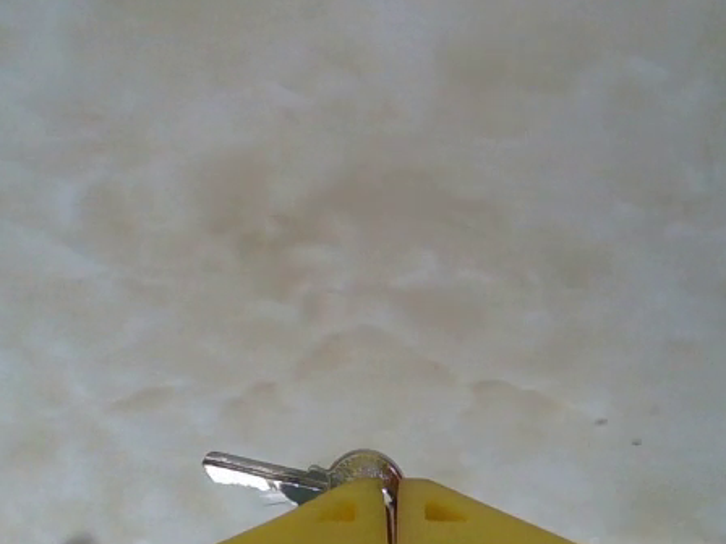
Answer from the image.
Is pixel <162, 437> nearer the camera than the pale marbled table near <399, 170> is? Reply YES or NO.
NO.
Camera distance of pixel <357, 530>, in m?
0.075 metres.
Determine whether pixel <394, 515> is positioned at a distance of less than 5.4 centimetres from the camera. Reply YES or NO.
NO.
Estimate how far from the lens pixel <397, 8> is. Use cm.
That's 14.3 centimetres.
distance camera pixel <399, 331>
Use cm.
15.1 centimetres.
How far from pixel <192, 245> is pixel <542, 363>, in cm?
9.6 centimetres or so.
